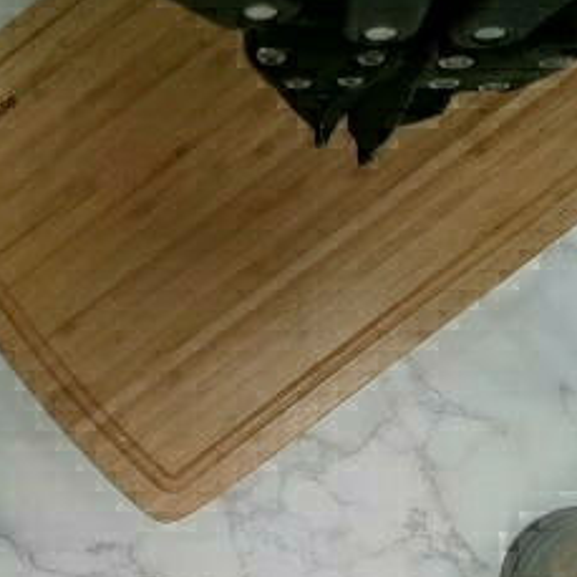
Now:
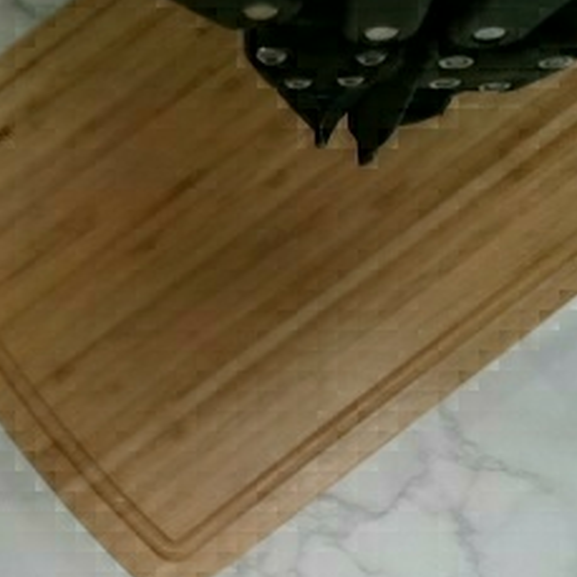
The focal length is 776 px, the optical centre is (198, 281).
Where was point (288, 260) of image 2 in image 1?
[274, 225]
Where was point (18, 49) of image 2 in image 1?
[23, 20]
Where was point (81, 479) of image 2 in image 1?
[88, 421]
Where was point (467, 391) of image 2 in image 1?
[433, 344]
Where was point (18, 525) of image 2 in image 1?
[31, 460]
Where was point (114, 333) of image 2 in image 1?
[116, 291]
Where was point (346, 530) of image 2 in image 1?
[323, 466]
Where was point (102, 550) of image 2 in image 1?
[107, 483]
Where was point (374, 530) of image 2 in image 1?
[347, 465]
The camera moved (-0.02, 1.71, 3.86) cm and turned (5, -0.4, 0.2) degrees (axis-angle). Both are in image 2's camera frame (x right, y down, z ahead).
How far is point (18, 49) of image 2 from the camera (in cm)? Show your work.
Match in image 1: (23, 20)
Lens distortion: small
With the camera's turn undone = (23, 20) rotated by (-5, 0.4, -0.2) degrees = (32, 94)
Disparity in y = 94 − 49 = 45 px
Pixels from centre = 94 − 281 = -187 px
Depth = (focal length × move down − pixels from centre × move ahead) ÷ disparity = (776 × 1.71 − (-187) × 3.86) ÷ 45 = (1326.96 − (-721.82)) ÷ 45 = 2048.78 ÷ 45 = 45.5 cm
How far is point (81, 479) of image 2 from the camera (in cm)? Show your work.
Match in image 1: (88, 421)
Lens distortion: small
With the camera's turn undone = (88, 421) rotated by (-5, 0.4, -0.2) degrees = (92, 492)
Disparity in y = 492 − 479 = 13 px
Pixels from centre = 492 − 281 = 211 px
Depth = (focal length × move down − pixels from centre × move ahead) ÷ disparity = (776 × 1.71 − 211 × 3.86) ÷ 13 = (1326.96 − 814.46) ÷ 13 = 512.5 ÷ 13 = 39.4 cm
